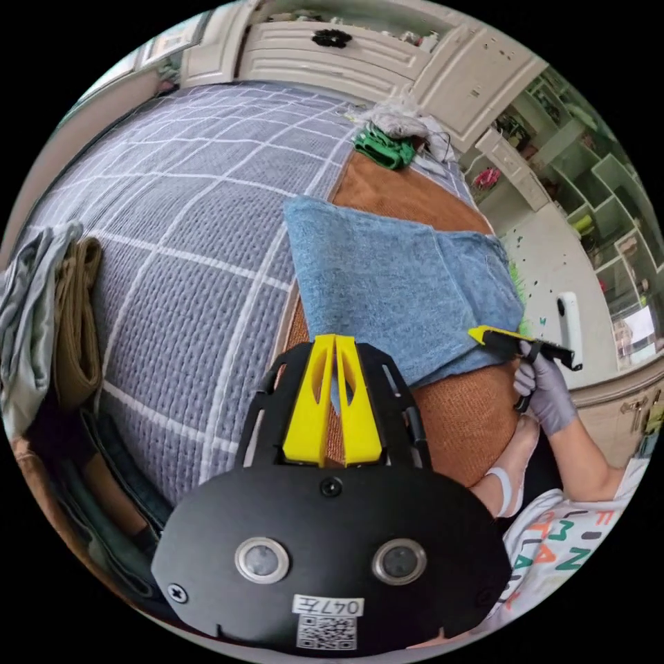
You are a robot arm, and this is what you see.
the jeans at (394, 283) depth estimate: 529 mm
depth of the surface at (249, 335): 379 mm
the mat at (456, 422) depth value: 481 mm
